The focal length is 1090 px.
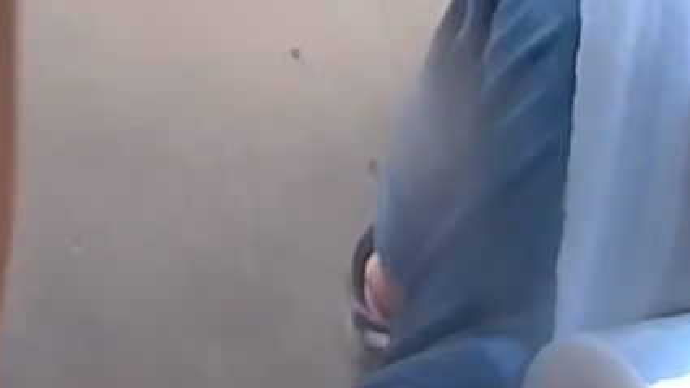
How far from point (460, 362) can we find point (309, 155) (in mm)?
513

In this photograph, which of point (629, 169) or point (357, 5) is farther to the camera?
point (357, 5)

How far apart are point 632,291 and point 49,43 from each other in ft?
2.124

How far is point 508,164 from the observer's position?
480 mm

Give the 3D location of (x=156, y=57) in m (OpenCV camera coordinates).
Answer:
(-0.158, -0.116, 0.972)

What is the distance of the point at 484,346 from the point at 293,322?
490 millimetres

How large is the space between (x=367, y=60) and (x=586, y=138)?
53.6cm

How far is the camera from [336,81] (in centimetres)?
97.2

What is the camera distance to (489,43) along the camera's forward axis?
0.518 metres

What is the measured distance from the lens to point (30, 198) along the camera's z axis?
968 millimetres

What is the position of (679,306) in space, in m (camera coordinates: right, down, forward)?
(0.151, 0.051, 0.476)

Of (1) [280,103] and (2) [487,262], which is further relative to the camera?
(1) [280,103]

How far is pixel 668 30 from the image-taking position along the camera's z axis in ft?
1.517

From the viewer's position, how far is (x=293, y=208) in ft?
3.152

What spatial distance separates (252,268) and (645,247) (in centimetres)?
53.6

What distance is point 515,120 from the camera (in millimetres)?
482

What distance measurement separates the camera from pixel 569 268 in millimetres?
461

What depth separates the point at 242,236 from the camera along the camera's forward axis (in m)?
0.960

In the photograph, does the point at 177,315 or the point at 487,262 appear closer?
the point at 487,262

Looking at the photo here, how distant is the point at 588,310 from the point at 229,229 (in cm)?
54.1

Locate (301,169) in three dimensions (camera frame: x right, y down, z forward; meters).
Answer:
(-0.037, -0.021, 0.962)
